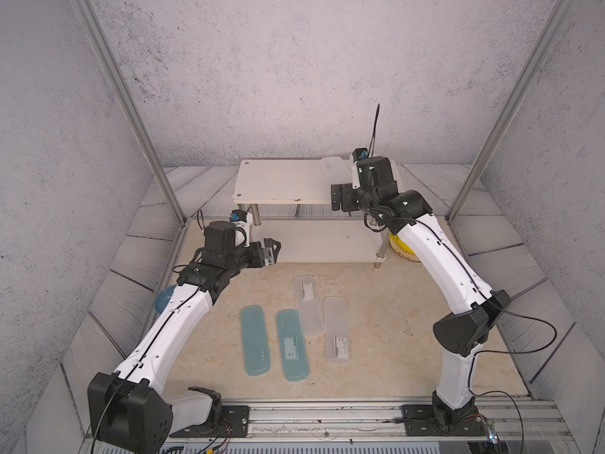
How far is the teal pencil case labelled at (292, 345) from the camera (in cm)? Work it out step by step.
Actual size ~ 22.8 cm
Endpoints: (287, 308), (297, 382)
Size in pixels = sqrt((297 - 287)**2 + (382 - 308)**2) = 75 px
Focal length ~ 290 px
Distance from the camera = focal length * actual size / size in pixels = 290 * 22.8 / 75 = 88.2 cm
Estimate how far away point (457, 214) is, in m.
1.228
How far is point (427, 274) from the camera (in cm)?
53.7
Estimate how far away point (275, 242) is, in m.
0.742
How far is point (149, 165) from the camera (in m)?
1.039
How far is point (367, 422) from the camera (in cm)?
76.0
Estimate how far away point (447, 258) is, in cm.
50.1
